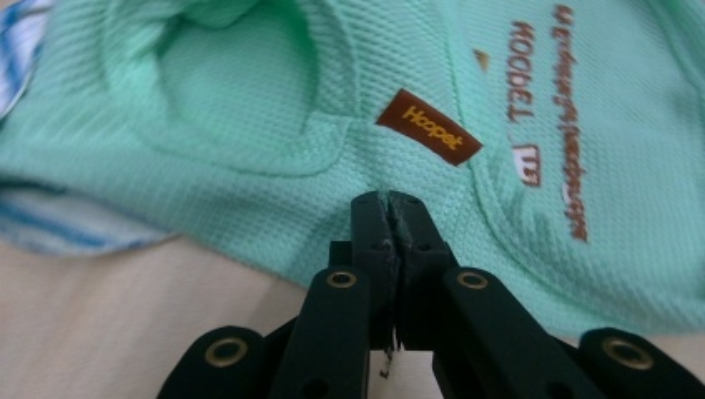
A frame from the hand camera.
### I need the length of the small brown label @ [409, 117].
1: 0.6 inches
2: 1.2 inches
2

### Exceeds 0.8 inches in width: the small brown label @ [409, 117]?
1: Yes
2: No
2

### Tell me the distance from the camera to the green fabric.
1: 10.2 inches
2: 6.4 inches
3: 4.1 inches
3

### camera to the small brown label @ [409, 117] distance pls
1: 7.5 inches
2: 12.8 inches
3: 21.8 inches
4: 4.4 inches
4

